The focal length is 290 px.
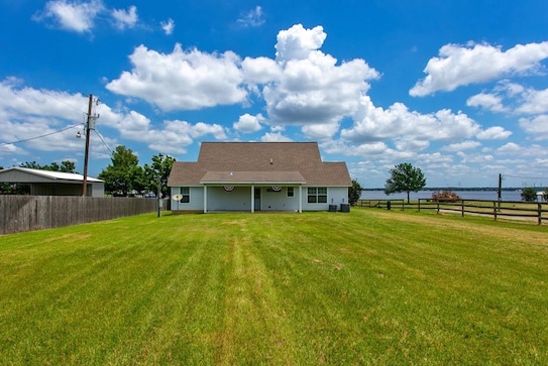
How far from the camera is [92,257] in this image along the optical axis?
6.86 metres

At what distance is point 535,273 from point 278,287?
16.5 ft

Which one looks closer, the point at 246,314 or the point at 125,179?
the point at 246,314

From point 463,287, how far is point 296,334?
3.29 meters

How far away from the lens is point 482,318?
3.92 metres

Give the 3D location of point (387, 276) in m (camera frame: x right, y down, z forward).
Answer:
(2.12, 1.78, 5.57)

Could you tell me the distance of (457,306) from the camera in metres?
4.30

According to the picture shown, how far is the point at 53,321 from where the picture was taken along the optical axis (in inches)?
143

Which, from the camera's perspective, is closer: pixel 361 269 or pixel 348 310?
pixel 348 310

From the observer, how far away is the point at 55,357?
9.40 ft

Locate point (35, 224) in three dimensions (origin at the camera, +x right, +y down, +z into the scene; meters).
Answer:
(-10.93, 1.92, 12.60)

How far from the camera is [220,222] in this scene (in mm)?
15018

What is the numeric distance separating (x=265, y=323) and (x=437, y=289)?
9.95 feet

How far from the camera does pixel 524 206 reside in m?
35.3

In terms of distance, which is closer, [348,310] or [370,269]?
[348,310]

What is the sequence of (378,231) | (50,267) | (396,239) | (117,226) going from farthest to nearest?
(117,226) > (378,231) > (396,239) > (50,267)

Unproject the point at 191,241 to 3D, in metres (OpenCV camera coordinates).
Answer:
(-2.67, 1.90, 9.11)

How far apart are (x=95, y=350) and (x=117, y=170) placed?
4833cm

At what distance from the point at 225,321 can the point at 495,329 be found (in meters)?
3.31

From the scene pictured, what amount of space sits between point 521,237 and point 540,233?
209 centimetres

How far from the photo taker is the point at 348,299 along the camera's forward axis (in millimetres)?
4442

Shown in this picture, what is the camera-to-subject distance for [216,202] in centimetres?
2365

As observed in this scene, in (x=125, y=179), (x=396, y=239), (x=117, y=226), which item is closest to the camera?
(x=396, y=239)
